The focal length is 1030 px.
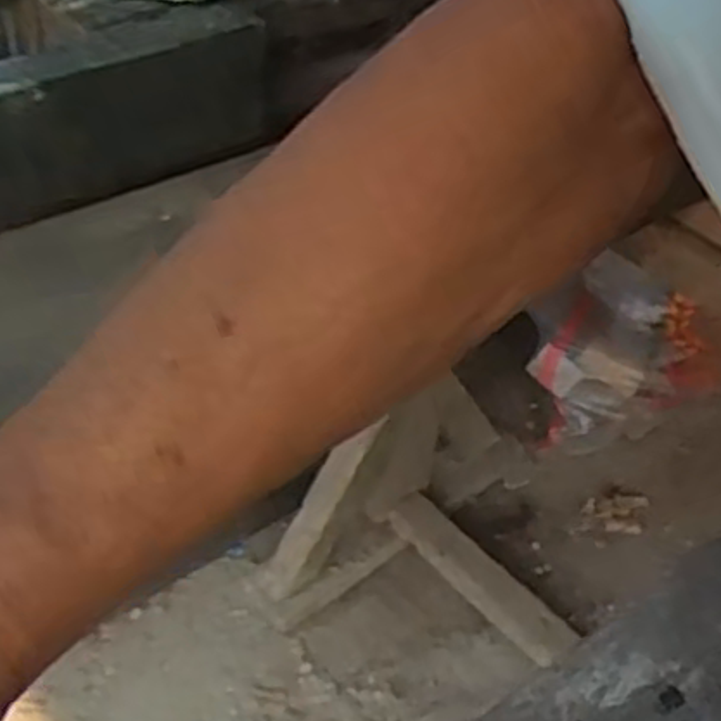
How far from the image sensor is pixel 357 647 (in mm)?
1388

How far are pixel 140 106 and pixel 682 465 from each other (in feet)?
4.174

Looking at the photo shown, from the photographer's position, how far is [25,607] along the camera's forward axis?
21.0 cm

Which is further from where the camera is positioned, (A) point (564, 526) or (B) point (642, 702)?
(A) point (564, 526)

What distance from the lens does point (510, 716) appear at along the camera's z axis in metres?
0.341

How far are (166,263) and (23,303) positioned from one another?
342 millimetres

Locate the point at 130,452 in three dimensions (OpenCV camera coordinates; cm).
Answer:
(-4.9, 2.0, 22.1)

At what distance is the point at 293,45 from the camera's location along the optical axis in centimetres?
67.2

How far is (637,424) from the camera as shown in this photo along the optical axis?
65.70 inches

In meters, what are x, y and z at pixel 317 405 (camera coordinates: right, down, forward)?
(-0.010, 0.011, 0.250)

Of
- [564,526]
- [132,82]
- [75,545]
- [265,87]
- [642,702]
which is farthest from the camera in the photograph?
[564,526]

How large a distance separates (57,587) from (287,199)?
0.339ft

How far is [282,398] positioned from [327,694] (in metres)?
1.187

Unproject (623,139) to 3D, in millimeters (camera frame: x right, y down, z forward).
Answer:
(71, -60, 281)

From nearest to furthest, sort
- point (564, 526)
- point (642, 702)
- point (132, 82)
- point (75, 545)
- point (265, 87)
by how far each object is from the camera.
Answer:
point (75, 545), point (642, 702), point (132, 82), point (265, 87), point (564, 526)

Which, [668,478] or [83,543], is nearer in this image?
[83,543]

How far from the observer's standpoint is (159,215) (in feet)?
2.106

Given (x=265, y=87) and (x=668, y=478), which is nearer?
(x=265, y=87)

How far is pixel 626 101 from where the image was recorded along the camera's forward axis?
0.271 m

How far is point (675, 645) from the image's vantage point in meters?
0.364

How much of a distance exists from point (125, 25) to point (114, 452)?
1.542ft

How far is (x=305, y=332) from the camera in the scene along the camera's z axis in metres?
0.240
